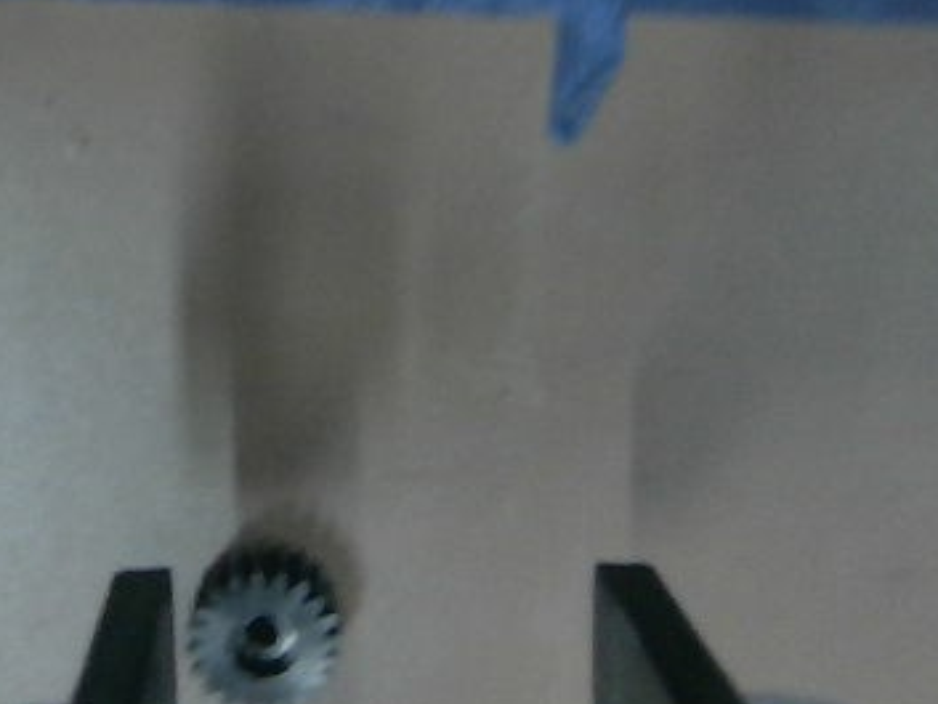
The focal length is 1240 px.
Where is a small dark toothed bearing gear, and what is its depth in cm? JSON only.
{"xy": [264, 625], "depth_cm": 17.8}
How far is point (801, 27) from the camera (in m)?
0.172
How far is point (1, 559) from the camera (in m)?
0.183
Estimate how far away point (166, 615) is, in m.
0.146
